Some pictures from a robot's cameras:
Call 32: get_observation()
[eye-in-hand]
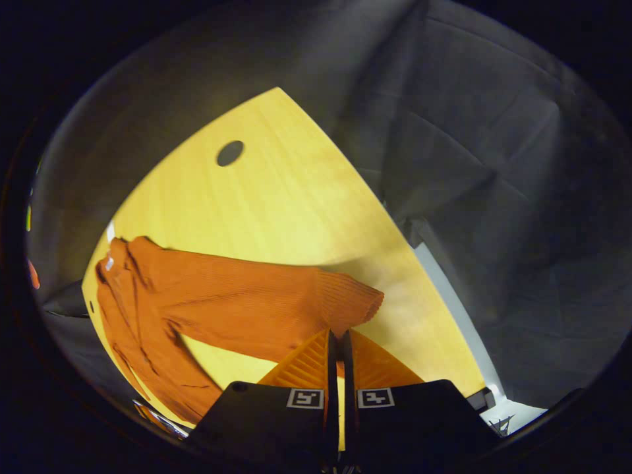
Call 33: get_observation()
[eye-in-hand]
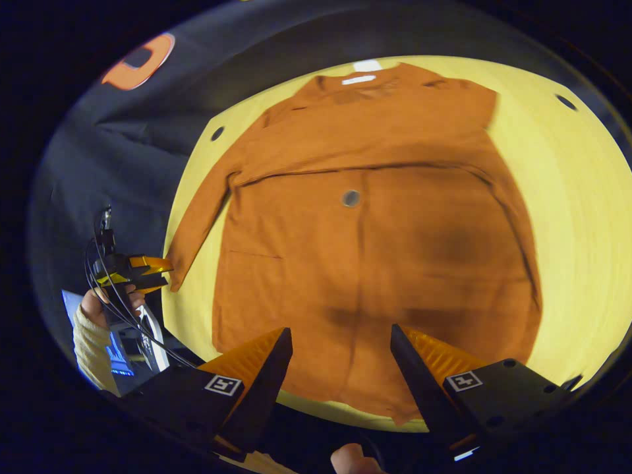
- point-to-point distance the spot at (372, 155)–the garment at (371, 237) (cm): 11.2
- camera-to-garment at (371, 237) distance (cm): 22.0
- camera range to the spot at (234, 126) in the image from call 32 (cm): 32.6
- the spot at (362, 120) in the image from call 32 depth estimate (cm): 52.4
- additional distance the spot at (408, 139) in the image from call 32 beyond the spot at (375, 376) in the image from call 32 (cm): 43.1
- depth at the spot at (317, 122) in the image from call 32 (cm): 47.9
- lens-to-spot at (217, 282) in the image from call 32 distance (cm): 25.5
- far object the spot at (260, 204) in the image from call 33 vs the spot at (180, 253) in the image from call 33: spot at (180, 253) in the image from call 33
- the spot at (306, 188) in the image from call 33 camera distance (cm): 27.3
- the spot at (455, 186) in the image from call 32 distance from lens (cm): 48.6
